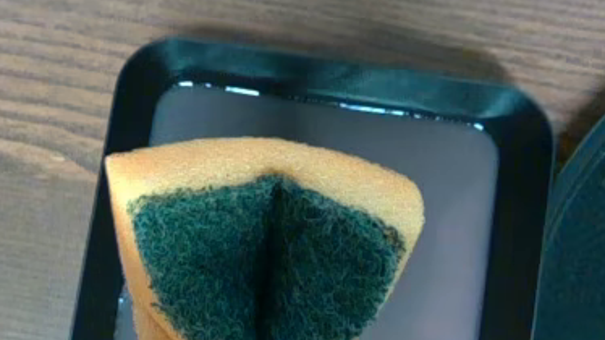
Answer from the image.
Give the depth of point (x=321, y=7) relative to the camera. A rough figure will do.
11 inches.
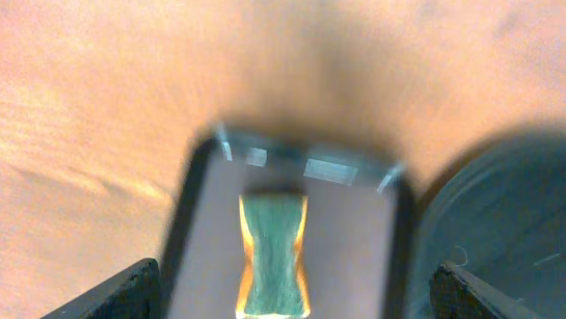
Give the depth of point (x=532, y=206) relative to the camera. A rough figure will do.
12 inches.
